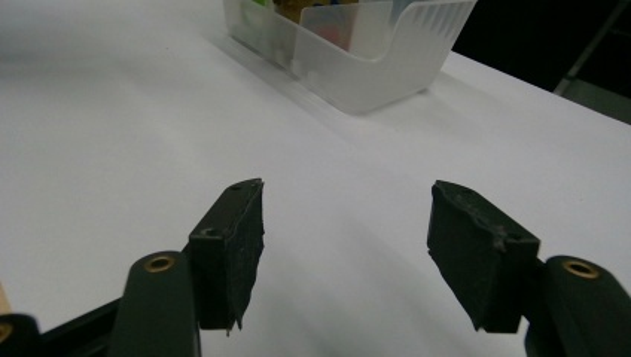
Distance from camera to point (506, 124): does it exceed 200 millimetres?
yes
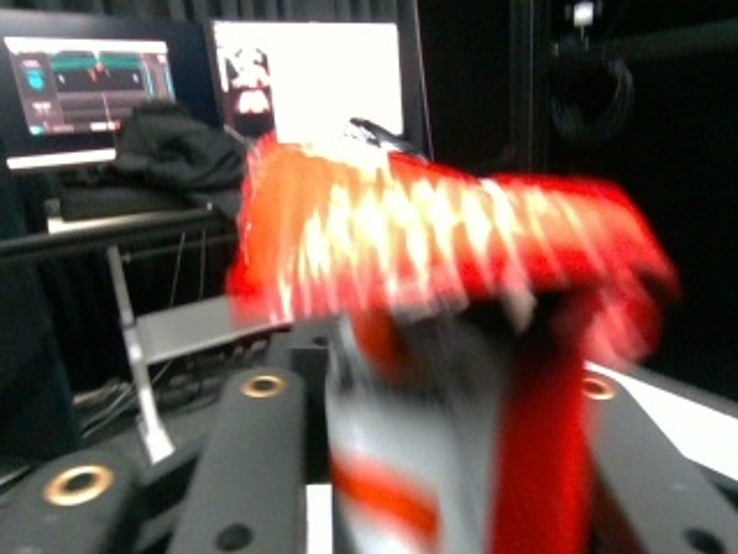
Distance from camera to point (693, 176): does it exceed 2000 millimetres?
no
